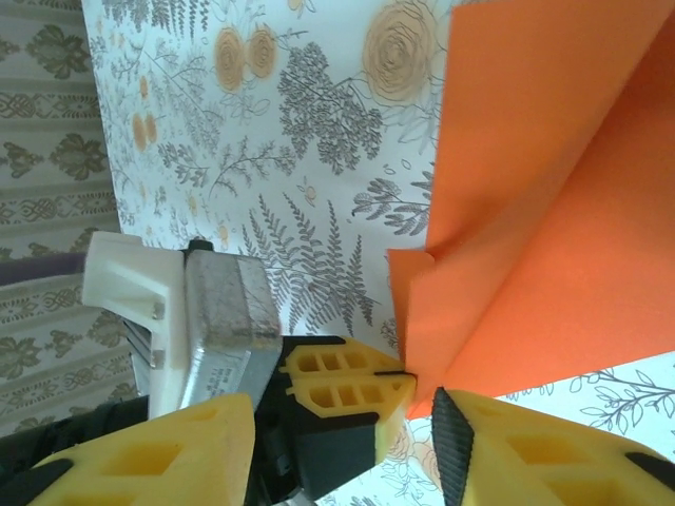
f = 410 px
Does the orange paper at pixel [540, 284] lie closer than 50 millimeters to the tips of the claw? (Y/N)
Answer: N
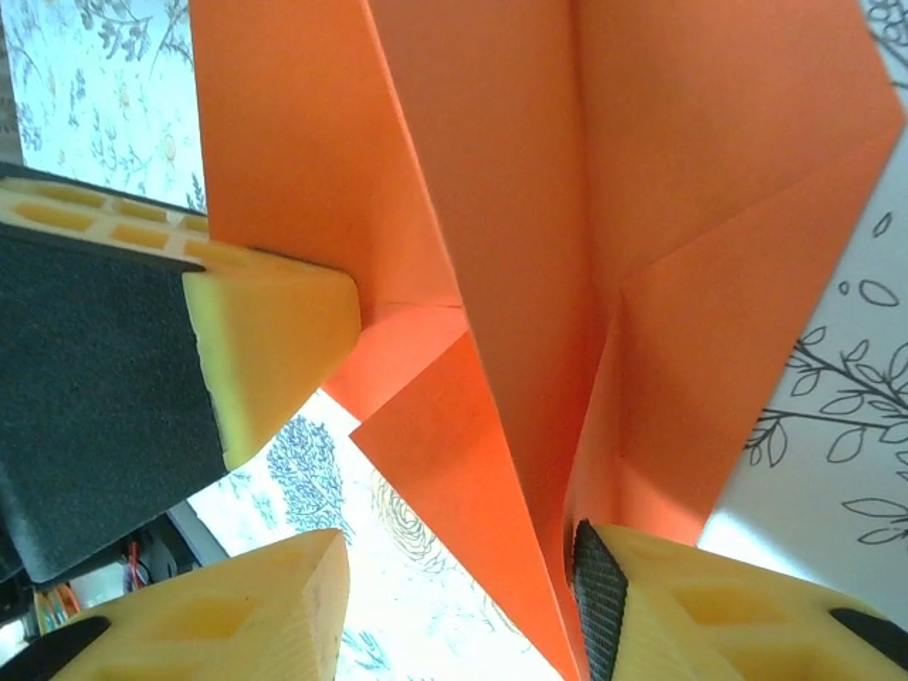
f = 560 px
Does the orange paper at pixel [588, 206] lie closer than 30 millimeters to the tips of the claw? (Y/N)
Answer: N
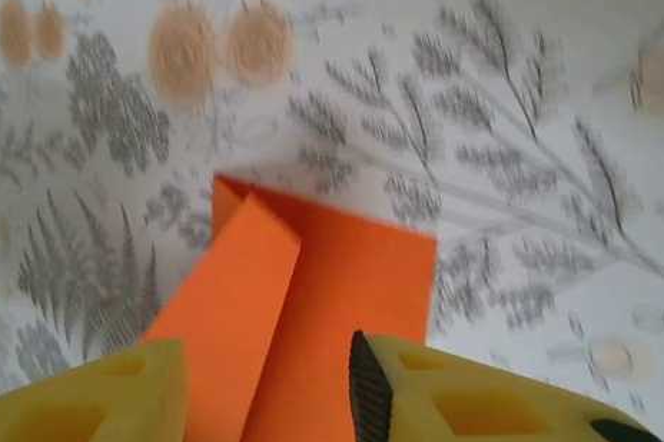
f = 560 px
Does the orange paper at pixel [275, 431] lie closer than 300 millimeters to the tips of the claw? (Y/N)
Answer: Y
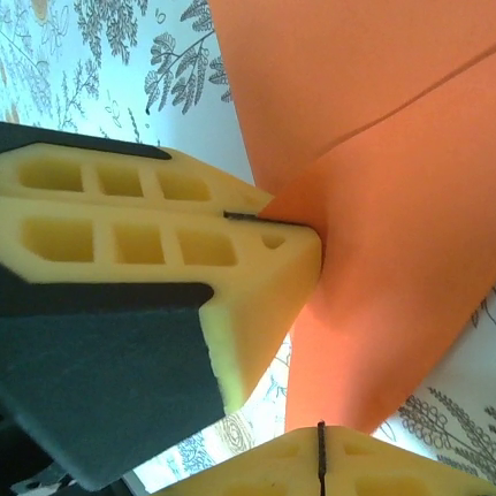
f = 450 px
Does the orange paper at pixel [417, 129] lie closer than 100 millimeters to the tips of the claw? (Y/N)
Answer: Y
